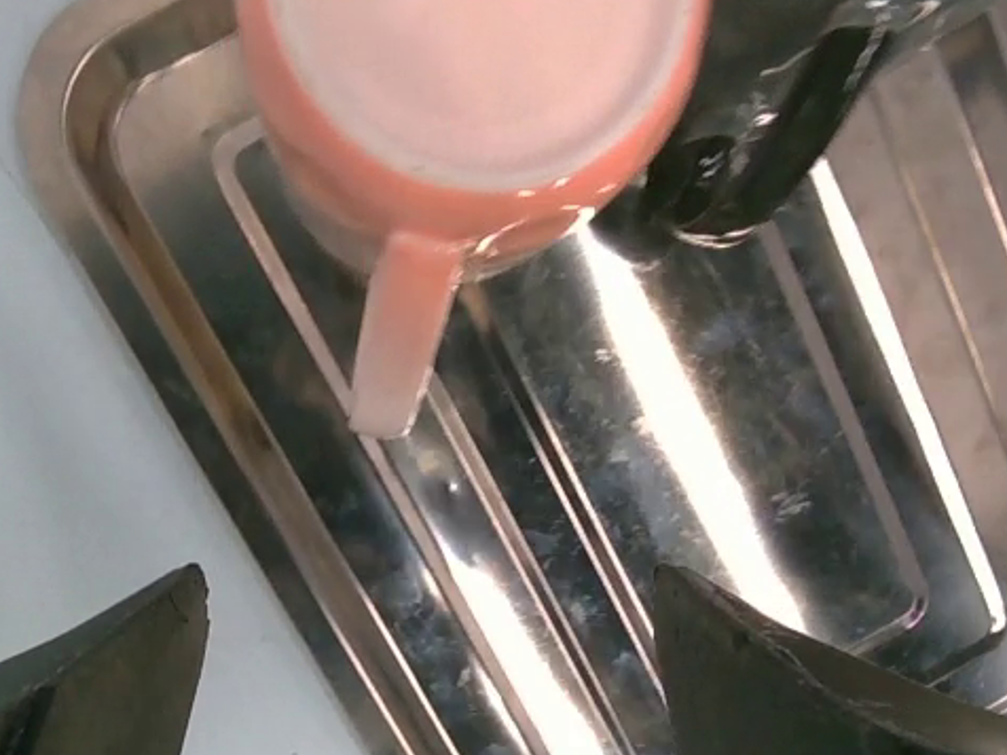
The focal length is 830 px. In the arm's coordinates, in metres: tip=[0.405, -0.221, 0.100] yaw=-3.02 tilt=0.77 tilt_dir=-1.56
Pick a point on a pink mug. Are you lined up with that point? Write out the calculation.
Pink mug: pixel (455, 115)
Spot straight below the gripper: (400, 507)
Offset right in the picture ≈ 0.004 m
Offset up in the picture ≈ 0.080 m
Picture right, in the arm's axes = (cos(yaw), sin(yaw)) = (cos(-3.02), sin(-3.02)) = (-0.993, -0.121)
Picture up, in the arm's axes = (-sin(yaw), cos(yaw)) = (0.121, -0.993)
Move = offset right · picture right + offset up · picture up = 0.004 · (-0.993, -0.121) + 0.080 · (0.121, -0.993) = (0.006, -0.080) m
New position = tip + move = (0.405, -0.221) + (0.006, -0.080) = (0.411, -0.301) m
Length of the move = √(0.006² + (-0.080)²) = 0.080 m
Lined up (within 0.02 m)? 0.080 ≥ 0.02, so no
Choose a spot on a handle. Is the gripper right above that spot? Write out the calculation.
Handle: pixel (417, 275)
Spot straight below the gripper: (400, 507)
Offset right in the picture ≈ -0.001 m
Offset up in the picture ≈ 0.056 m
Picture right, in the arm's axes = (cos(yaw), sin(yaw)) = (cos(-3.02), sin(-3.02)) = (-0.993, -0.121)
Picture up, in the arm's axes = (-sin(yaw), cos(yaw)) = (0.121, -0.993)
Move = offset right · picture right + offset up · picture up = -0.001 · (-0.993, -0.121) + 0.056 · (0.121, -0.993) = (0.008, -0.055) m
New position = tip + move = (0.405, -0.221) + (0.008, -0.055) = (0.413, -0.276) m
Length of the move = √(0.008² + (-0.055)²) = 0.056 m
Lined up (within 0.02 m)? 0.056 ≥ 0.02, so no
